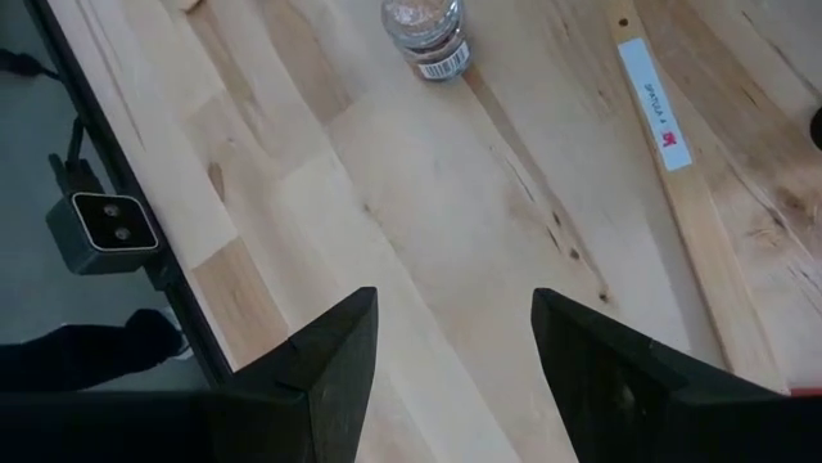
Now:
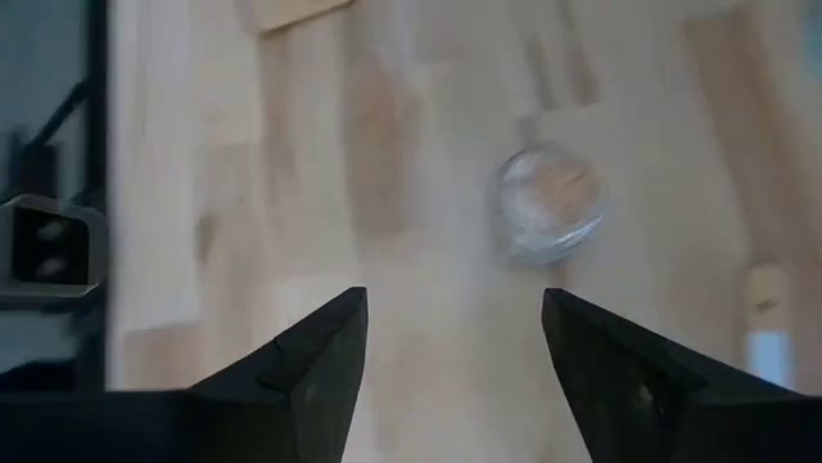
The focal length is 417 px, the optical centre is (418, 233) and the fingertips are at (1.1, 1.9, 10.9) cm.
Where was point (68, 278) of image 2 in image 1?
[139, 242]
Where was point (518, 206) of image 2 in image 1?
[396, 17]
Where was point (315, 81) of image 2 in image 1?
[240, 27]
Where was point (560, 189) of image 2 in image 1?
out of view
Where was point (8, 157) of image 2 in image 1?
[57, 173]
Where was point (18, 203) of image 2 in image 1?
[77, 196]
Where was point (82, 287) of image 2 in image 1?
[152, 246]
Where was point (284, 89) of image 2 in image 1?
[221, 43]
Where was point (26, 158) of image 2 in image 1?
[70, 171]
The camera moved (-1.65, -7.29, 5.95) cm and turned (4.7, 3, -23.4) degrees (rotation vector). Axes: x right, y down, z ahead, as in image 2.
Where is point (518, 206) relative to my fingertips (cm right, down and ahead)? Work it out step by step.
Same point in image 1: (396, 17)
Lens distortion: small
Corrected for the turn = (396, 17) rotated by (-4.7, -3, 23.4) degrees = (454, 62)
Parallax in y = 62 − 206 = -144 px
Pixels from centre = 62 − 233 = -171 px
Depth = (focal length × move down − pixels from centre × move ahead) ÷ parallax = (417 × (-7.29) − (-171) × 5.95) ÷ (-144) = (-3039.93 − (-1017.45)) ÷ (-144) = -2022.48 ÷ (-144) = 14.0 cm
Right of the camera = (x − centre x) × depth ÷ focal length = (518 − 418) × 14.0 ÷ 417 = 3.4 cm
Down from the camera = (y − centre y) × depth ÷ focal length = (206 − 233) × 14.0 ÷ 417 = -0.9 cm
From the fingertips = (right, down, depth) − fingertips = (3.4, -0.9, 14.0) − (1.1, 1.9, 10.9) = (2.3, -2.8, 3.1) cm
Between the fingers? no
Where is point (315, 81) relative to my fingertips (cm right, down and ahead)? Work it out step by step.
Same point in image 1: (240, 27)
Lens distortion: small
Corrected for the turn = (240, 27) rotated by (-4.7, -3, 23.4) degrees = (311, 8)
Parallax in y = 8 − 81 = -73 px
Pixels from centre = 8 − 233 = -225 px
Depth = (focal length × move down − pixels from centre × move ahead) ÷ parallax = (417 × (-7.29) − (-225) × 5.95) ÷ (-73) = (-3039.93 − (-1338.75)) ÷ (-73) = -1701.18 ÷ (-73) = 23.3 cm
Right of the camera = (x − centre x) × depth ÷ focal length = (315 − 418) × 23.3 ÷ 417 = -5.8 cm
Down from the camera = (y − centre y) × depth ÷ focal length = (81 − 233) × 23.3 ÷ 417 = -8.5 cm
From the fingertips = (right, down, depth) − fingertips = (-5.8, -8.5, 23.3) − (1.1, 1.9, 10.9) = (-6.9, -10.4, 12.4) cm
Between the fingers? no
